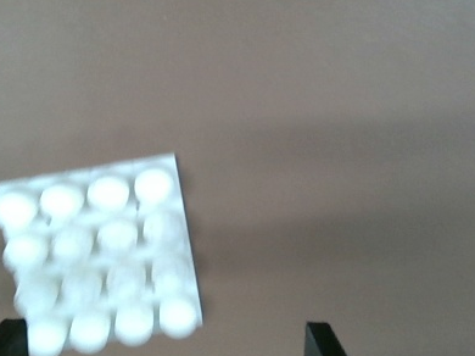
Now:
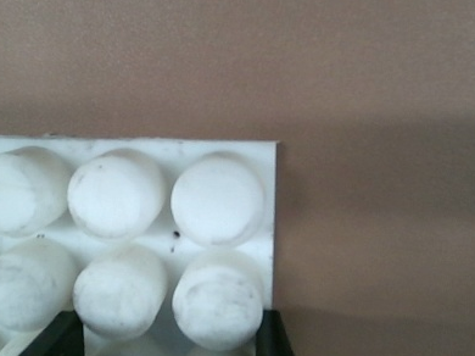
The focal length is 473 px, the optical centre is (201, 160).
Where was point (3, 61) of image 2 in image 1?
[51, 129]
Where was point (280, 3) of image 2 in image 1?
[181, 91]
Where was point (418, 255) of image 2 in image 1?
[255, 193]
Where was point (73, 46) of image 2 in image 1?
[87, 119]
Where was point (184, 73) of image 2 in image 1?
[142, 126]
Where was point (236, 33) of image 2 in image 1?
[163, 106]
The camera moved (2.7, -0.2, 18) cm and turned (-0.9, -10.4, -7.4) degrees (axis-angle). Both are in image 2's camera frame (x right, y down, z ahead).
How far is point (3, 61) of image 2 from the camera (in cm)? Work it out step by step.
In image 1: (51, 129)
Lens distortion: small
With the camera's turn undone = (51, 129) rotated by (0.9, 10.4, 7.4) degrees = (146, 110)
Shift in x = 146 - 3 = 143 px
Pixels from centre = 146 - 201 = -55 px
Depth = (focal length × move right - pixels from centre × move ahead) / shift = (473 × 2.7 - (-55) × 18) / 143 = (1277.1 - (-990)) / 143 = 2267.1 / 143 = 15.9 cm
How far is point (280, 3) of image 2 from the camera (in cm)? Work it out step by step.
In image 1: (181, 91)
Lens distortion: small
With the camera's turn undone = (181, 91) rotated by (0.9, 10.4, 7.4) degrees = (277, 86)
Shift in y = 86 - 3 = 83 px
Pixels from centre = 86 - 160 = -74 px
Depth = (focal length × move down - pixels from centre × move ahead) / shift = (473 × (-0.2) - (-74) × 18) / 83 = (-94.6 - (-1332)) / 83 = 1237.4 / 83 = 14.9 cm
